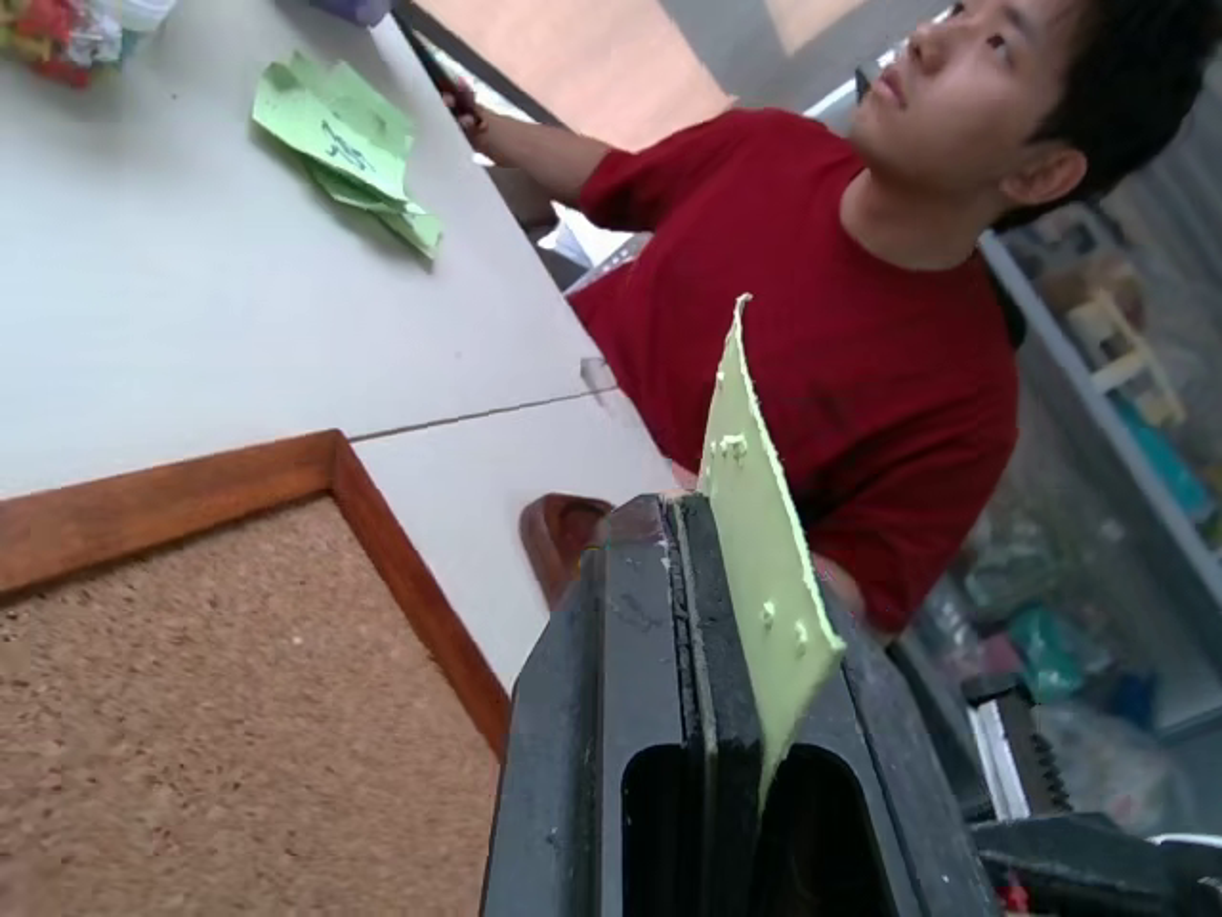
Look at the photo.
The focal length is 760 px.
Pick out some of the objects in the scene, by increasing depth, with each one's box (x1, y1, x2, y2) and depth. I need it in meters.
1. cork board: [0, 499, 496, 917]; 0.170 m
2. brown wooden object: [519, 493, 613, 609]; 0.343 m

